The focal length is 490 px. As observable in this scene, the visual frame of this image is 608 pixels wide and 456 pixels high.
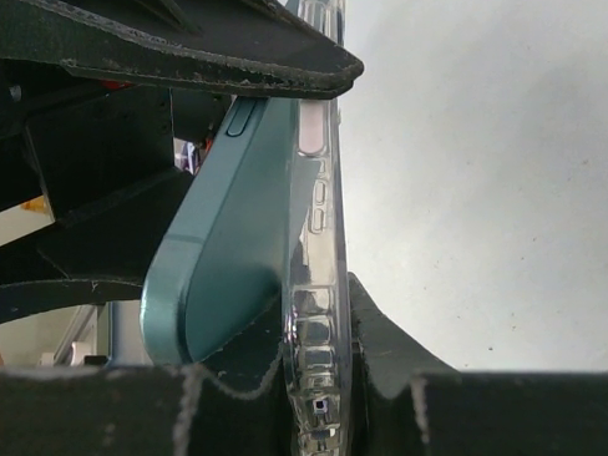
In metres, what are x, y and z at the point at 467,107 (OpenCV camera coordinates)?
(0.093, -0.068, 0.271)

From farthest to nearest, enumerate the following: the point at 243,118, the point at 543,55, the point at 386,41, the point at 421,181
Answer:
the point at 386,41 > the point at 421,181 > the point at 543,55 > the point at 243,118

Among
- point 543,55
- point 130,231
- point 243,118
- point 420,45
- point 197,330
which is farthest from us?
point 420,45

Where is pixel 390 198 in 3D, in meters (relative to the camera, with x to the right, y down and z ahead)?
(0.056, -0.019, 0.312)

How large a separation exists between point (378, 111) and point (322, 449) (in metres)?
0.28

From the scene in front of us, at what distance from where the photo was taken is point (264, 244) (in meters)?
0.10

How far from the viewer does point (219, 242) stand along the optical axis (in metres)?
0.09

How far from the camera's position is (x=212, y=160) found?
10.4 cm

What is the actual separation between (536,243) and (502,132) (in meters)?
0.06

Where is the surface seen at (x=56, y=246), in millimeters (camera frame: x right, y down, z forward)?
(-82, 6, 165)

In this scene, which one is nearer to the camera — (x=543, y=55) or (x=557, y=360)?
(x=557, y=360)

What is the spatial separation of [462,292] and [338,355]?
0.19 m

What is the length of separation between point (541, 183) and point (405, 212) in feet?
0.29

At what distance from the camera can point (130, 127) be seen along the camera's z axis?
17.9cm

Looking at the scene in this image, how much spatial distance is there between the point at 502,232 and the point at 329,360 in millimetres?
187

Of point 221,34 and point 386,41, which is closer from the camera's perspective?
point 221,34

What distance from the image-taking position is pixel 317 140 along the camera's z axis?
103 millimetres

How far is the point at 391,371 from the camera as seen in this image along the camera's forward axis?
0.239 feet

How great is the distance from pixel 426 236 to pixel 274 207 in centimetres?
18.9

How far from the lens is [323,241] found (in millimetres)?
89

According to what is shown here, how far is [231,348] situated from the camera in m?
0.09

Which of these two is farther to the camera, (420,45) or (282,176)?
(420,45)

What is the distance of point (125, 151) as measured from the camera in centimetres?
18.3
